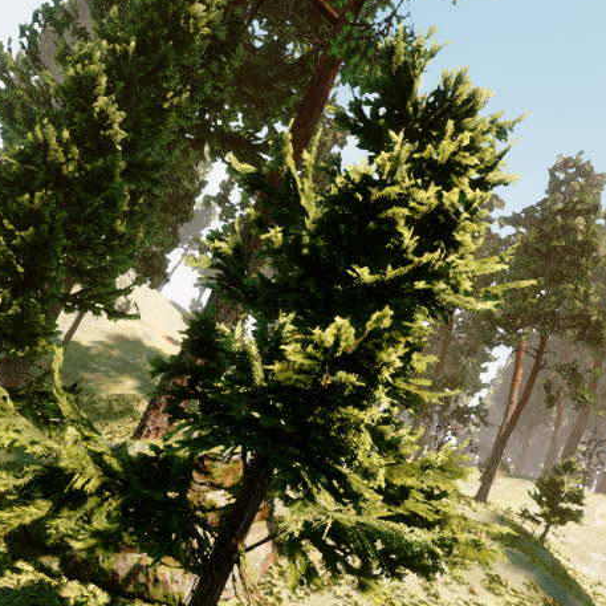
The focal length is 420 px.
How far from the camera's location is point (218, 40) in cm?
2331

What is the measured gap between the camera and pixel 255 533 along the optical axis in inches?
632

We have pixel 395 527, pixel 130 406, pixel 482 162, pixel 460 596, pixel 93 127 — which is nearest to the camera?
pixel 395 527

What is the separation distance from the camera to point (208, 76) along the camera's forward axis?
2255 centimetres

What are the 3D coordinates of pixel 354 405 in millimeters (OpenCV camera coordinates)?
(649, 1323, 5423)

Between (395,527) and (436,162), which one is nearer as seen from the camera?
(395,527)

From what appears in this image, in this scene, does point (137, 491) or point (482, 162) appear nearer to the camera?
point (137, 491)

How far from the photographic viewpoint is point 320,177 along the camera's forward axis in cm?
4610

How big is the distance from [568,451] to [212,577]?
5415 centimetres

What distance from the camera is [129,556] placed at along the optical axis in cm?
1384

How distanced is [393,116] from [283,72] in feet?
78.2

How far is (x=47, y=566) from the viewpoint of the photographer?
1422 centimetres

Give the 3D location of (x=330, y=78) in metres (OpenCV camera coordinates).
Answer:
(1.20, -10.22, 20.32)

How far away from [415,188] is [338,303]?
2.08 m

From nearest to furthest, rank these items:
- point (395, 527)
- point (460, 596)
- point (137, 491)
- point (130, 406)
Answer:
point (395, 527), point (137, 491), point (460, 596), point (130, 406)

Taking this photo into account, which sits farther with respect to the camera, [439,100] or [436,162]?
[439,100]

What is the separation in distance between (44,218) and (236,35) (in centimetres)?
1627

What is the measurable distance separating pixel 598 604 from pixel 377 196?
100ft

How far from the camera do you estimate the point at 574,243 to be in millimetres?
31555

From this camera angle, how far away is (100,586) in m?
13.7

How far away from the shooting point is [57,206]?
16263mm

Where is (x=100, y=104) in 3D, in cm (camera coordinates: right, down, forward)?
(-635, -616, 1328)

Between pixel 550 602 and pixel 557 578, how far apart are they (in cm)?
225
